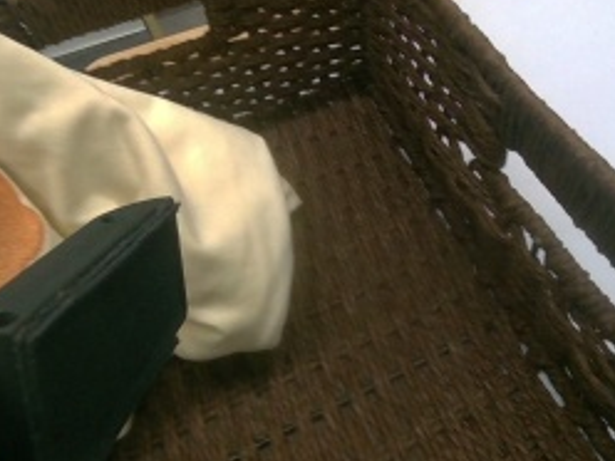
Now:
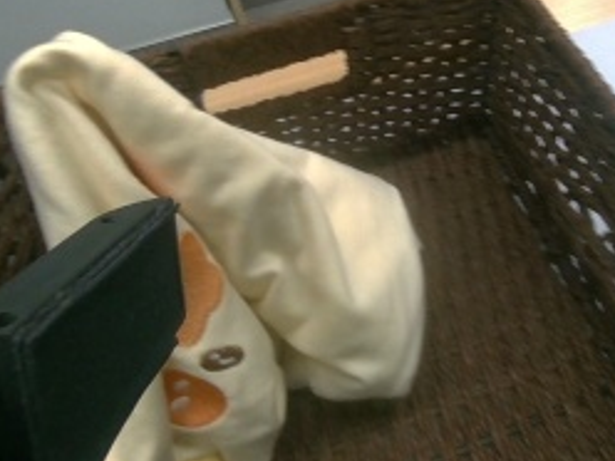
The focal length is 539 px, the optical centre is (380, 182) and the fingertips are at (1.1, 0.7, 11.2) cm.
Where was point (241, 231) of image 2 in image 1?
[59, 169]
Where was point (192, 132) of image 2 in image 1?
out of view
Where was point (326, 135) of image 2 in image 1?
[197, 98]
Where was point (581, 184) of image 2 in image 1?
[448, 117]
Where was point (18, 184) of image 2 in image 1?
out of view
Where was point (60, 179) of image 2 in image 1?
out of view
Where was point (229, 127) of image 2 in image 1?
[29, 50]
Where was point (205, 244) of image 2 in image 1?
[17, 185]
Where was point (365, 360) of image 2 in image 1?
[221, 307]
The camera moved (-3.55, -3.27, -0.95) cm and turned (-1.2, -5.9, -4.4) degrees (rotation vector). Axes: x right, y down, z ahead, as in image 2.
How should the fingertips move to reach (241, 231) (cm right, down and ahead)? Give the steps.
In image 1: (59, 169)
Lens distortion: small
Without the rotation = (59, 169) rotated by (1.2, 5.9, 4.4) degrees = (132, 137)
Shift in x = 132 - 241 = -109 px
Pixels from centre = 132 - 380 = -248 px
Depth = (focal length * move right - pixels from centre * move ahead) / shift = (539 * (-3.55) - (-248) * (-0.95)) / (-109) = (-1913.45 - 235.6) / (-109) = -2149.05 / (-109) = 19.7 cm
Right of the camera = (x - centre x) * depth / focal length = (241 - 380) * 19.7 / 539 = -5.1 cm
Down from the camera = (y - centre y) * depth / focal length = (231 - 182) * 19.7 / 539 = 1.8 cm
From the fingertips = (right, down, depth) - fingertips = (-5.1, 1.8, 19.7) - (1.1, 0.7, 11.2) = (-6.2, 1.1, 8.5) cm
Is that point where the fingertips would close? no
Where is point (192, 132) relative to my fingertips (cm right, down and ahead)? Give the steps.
In image 1: out of view, so can't triangulate
Estimated depth ≈ 17.2 cm
Right of the camera = (x - centre x) * depth / focal length = (192 - 380) * 17.2 / 539 = -6.0 cm
Down from the camera = (y - centre y) * depth / focal length = (132 - 182) * 17.2 / 539 = -1.6 cm
From the fingertips = (right, down, depth) - fingertips = (-6.0, -1.6, 17.2) - (1.1, 0.7, 11.2) = (-7.1, -2.3, 6.0) cm
Is that point where the fingertips would close? no
